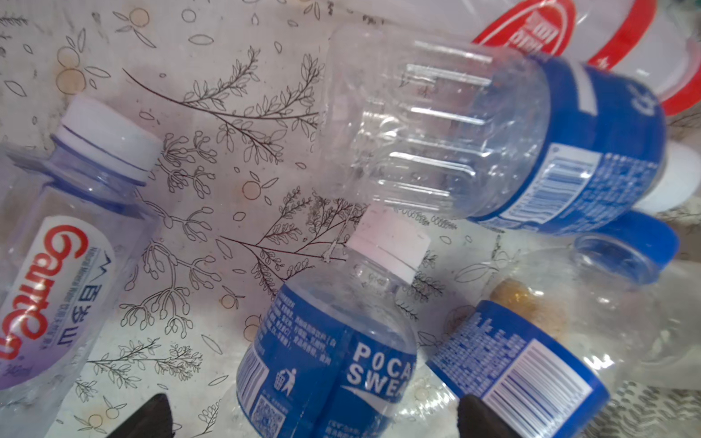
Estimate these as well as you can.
which is nearer, the blue-labelled bottle seen at <327, 376> or the surface at <212, 237> Answer: The blue-labelled bottle seen at <327, 376>
For the purple-tinted bottle seen at <14, 283> and the surface at <511, 219>, whose distance to the camera is larger? Answer: The surface at <511, 219>
I need the actual distance from the purple-tinted bottle seen at <14, 283> to the blue-labelled bottle seen at <327, 376>, not the on-screen one. Roughly is fine. Don't use digits. Answer: Four inches
From this vantage point, how far off is the surface at <366, 388>? Roughly is fine. Don't use digits. Answer: Four inches
Is the surface at <468, 322> out past 4 inches from the camera? (yes/no) Answer: Yes
Work out how far the surface at <34, 267> is from the surface at <366, 388>. Roughly is fine. Don't use digits. Answer: Five inches
How far is the surface at <371, 146> from me, looking through this camera? Roughly is fine. Don't use digits. Answer: Four inches
